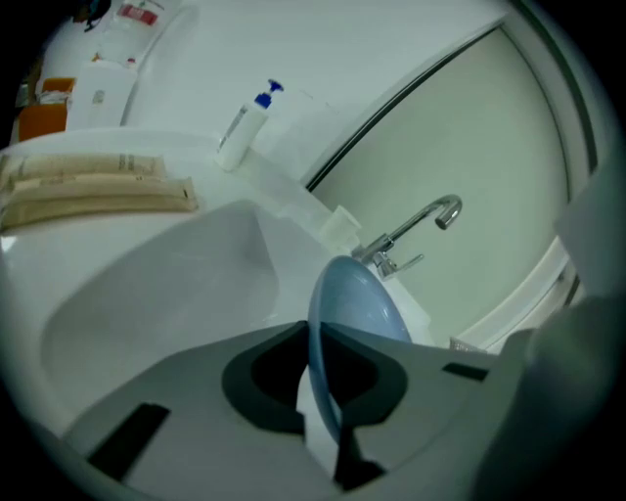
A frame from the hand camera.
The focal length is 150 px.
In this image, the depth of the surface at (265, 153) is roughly 32.2 cm.
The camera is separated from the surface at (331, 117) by 26.9 cm.
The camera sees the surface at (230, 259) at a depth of 25.5 cm.
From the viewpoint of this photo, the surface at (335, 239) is 30.9 cm away.
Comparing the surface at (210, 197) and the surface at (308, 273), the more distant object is the surface at (308, 273).
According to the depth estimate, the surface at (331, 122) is 27.5 cm from the camera.
